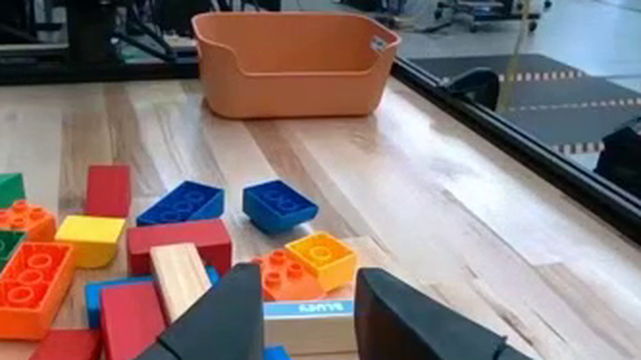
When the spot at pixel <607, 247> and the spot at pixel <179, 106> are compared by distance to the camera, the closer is the spot at pixel <607, 247>.
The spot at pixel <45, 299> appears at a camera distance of 12.2 in.
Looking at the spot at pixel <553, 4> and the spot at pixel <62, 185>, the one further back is the spot at pixel <553, 4>.
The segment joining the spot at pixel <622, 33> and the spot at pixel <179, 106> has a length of 194.1 in.
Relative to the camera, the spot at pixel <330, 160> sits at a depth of 22.0 in.
